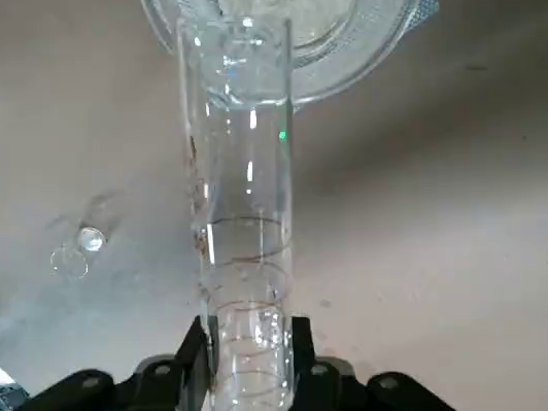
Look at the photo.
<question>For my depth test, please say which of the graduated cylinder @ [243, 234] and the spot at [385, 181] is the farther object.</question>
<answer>The more distant is the spot at [385, 181].</answer>
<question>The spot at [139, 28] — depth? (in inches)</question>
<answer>The depth is 14.0 inches.</answer>
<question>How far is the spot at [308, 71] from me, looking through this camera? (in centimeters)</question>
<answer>Maybe 21.7 centimeters.</answer>
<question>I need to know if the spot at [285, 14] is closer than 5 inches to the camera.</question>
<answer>no</answer>
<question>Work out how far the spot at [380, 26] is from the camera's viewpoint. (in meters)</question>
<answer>Somewhere near 0.216 meters.</answer>
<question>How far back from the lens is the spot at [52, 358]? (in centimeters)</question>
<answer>The camera is 53.2 centimeters from the spot at [52, 358].</answer>
